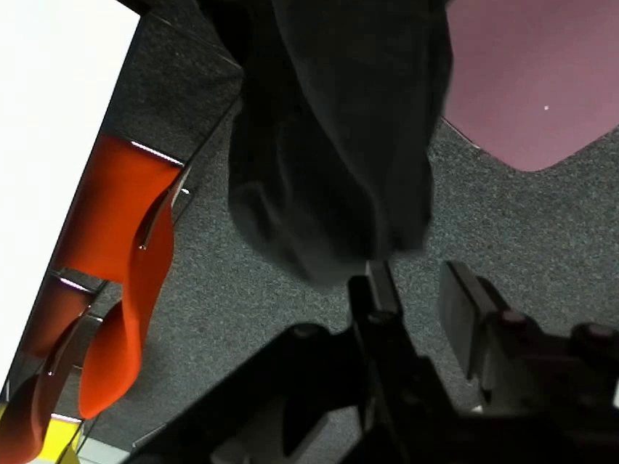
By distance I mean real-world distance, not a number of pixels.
range the point at <132, 190> to the point at <179, 348> ... 137 cm.
straight-line distance the point at <100, 447> to the point at <239, 351> ... 148 cm.
the point at <239, 351> depth (from camera) ... 216 cm.
closer to camera (the point at <132, 190> vs the point at <179, 348>) ... The point at <132, 190>.
larger camera distance the point at <467, 96> or the point at <100, 447> ... The point at <100, 447>.
more remote of the point at <605, 315> and the point at <444, 160> ... The point at <605, 315>.
